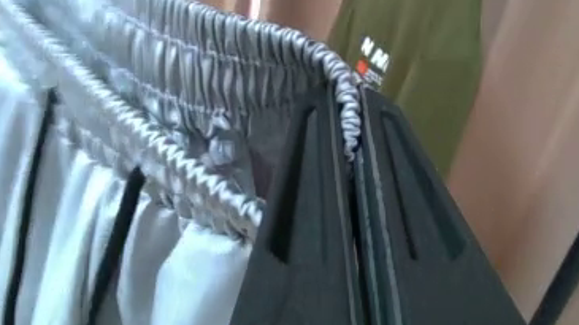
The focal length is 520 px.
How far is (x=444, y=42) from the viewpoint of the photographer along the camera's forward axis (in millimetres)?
327

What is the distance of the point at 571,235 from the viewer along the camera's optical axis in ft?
2.233

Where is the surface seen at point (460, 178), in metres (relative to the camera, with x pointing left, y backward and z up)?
(-0.250, -0.741, -0.023)

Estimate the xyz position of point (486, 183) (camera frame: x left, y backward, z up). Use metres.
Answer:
(-0.281, -0.723, -0.029)

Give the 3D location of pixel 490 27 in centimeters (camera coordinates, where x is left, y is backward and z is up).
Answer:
(-26.0, -64.0, 17.4)

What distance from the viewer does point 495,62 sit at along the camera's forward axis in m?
0.653

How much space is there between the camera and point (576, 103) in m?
0.624

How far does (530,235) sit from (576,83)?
0.754 ft

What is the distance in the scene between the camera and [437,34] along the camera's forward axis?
1.122 feet

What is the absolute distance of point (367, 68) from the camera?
0.535 m

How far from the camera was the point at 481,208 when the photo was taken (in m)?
0.745

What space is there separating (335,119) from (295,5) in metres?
0.738

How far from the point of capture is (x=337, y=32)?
2.304 feet

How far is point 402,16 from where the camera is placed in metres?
0.450
